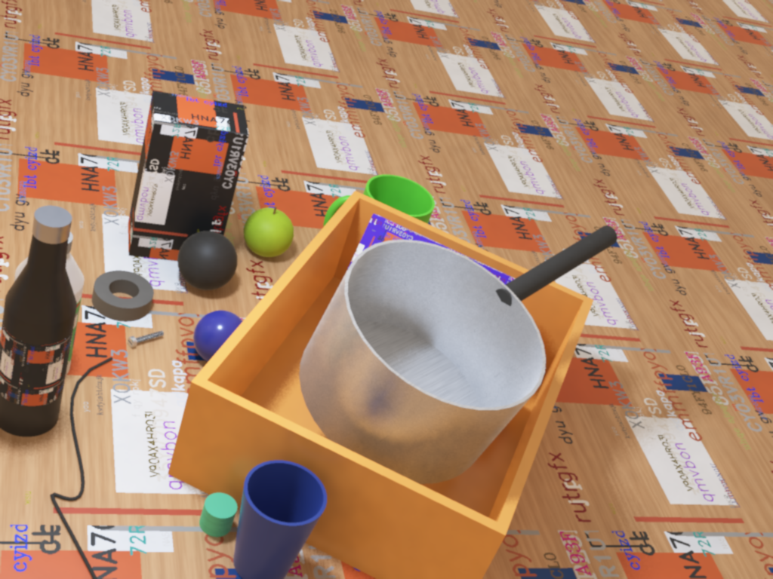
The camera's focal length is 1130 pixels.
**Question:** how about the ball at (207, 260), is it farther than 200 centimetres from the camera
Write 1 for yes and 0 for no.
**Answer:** 0

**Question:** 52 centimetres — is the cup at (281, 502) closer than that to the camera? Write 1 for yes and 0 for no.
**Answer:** 0

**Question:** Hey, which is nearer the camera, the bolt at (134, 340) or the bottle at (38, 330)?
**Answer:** the bottle

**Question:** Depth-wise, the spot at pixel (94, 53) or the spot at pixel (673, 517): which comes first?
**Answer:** the spot at pixel (673, 517)

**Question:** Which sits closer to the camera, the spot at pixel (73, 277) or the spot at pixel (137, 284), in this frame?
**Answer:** the spot at pixel (73, 277)

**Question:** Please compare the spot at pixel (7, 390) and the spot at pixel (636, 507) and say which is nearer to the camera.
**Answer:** the spot at pixel (7, 390)

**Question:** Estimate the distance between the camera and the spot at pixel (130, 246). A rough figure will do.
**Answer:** 128 centimetres

